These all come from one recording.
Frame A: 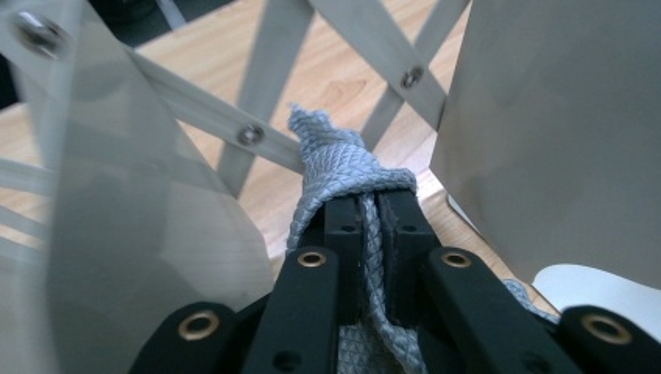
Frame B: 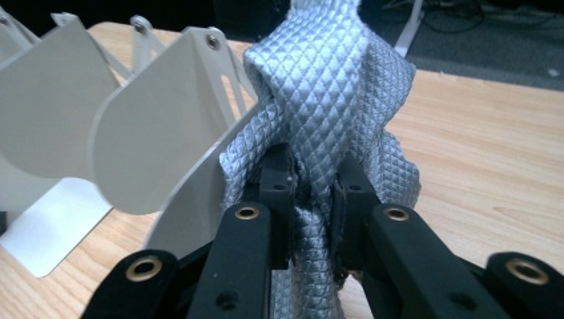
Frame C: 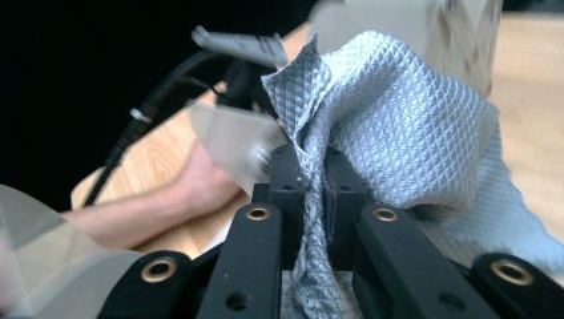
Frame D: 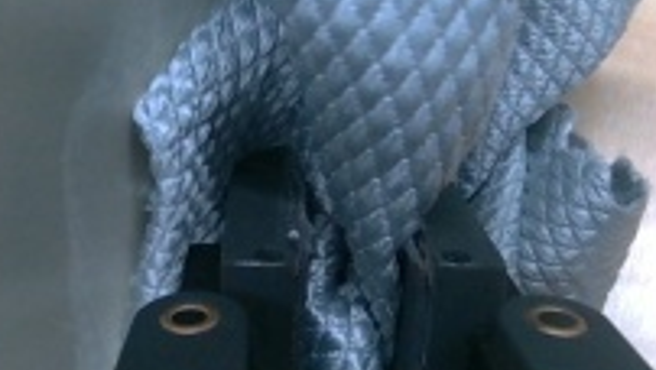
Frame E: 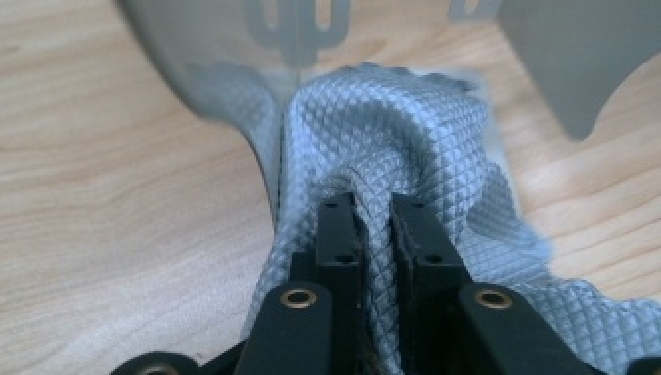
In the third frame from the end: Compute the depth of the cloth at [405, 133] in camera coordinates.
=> Approx. 0.099 m.
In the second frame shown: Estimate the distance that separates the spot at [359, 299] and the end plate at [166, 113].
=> Approx. 0.183 m.
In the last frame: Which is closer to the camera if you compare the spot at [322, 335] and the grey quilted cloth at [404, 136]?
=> The spot at [322, 335].
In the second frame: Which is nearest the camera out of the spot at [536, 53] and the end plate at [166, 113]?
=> The end plate at [166, 113].
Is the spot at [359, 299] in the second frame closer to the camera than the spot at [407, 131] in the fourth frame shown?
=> No.
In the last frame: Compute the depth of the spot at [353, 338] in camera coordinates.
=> Approx. 0.077 m.
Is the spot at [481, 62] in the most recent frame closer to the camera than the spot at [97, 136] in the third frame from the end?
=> Yes.
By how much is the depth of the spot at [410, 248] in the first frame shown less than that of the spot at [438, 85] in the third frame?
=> 0.023 m.
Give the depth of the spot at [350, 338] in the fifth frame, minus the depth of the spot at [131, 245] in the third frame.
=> -0.217 m.
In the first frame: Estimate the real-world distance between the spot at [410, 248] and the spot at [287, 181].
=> Approx. 0.221 m.
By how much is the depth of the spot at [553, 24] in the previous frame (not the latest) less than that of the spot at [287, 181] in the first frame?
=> 0.189 m.
